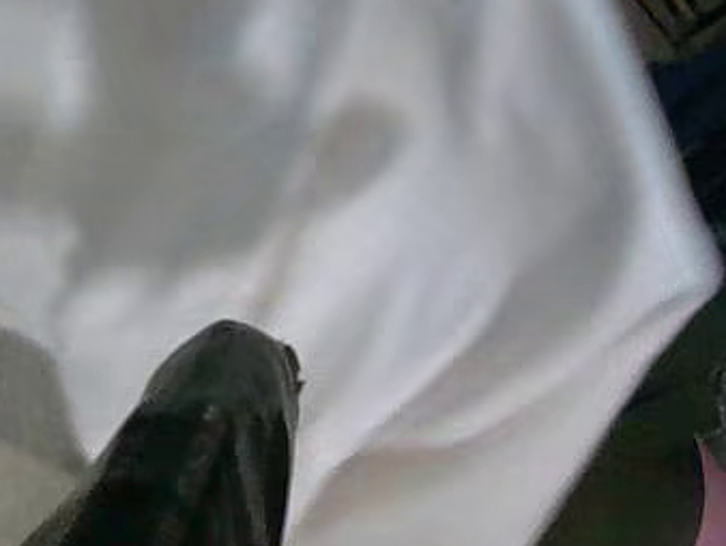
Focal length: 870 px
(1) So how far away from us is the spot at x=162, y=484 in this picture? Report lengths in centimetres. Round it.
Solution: 7 cm
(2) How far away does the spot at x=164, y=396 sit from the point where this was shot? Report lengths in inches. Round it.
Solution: 3 in
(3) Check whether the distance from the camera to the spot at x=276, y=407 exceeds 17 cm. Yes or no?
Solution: no
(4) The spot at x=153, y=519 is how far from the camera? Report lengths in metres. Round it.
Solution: 0.06 m
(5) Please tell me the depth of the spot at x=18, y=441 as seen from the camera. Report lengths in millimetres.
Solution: 813 mm
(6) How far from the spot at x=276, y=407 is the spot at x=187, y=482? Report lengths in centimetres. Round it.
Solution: 2 cm
